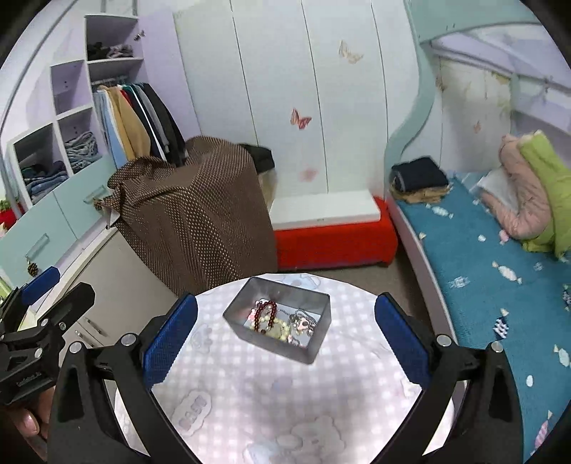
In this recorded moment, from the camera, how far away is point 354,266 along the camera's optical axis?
1.337 m

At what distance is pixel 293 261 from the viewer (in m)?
1.299

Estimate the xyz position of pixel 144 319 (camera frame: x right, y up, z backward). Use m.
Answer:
(-0.659, -0.408, -0.823)

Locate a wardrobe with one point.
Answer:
(71, 150)

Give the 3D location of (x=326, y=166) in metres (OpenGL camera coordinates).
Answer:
(0.251, 0.407, -1.299)

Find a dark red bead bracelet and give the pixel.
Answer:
(266, 309)

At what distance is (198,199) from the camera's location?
0.663 meters

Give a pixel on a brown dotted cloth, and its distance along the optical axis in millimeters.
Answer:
(193,207), 657 millimeters

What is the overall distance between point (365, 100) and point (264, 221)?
88.8 centimetres

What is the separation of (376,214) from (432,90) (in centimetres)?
85.5

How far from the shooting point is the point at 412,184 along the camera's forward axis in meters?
0.999

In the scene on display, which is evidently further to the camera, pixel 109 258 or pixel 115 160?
pixel 115 160

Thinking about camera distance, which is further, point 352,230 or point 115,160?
point 352,230

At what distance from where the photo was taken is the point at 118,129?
0.725 metres

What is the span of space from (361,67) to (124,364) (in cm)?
136.8

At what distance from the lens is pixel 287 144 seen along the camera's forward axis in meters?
1.248

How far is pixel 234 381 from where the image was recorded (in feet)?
0.918

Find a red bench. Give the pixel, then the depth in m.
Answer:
[332, 243], 1.194 m

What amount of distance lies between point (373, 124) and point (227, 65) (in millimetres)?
917

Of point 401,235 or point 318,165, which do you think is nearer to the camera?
point 401,235

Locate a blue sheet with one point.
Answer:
(493,271)

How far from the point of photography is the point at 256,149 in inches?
43.25

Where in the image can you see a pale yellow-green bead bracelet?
(277, 327)
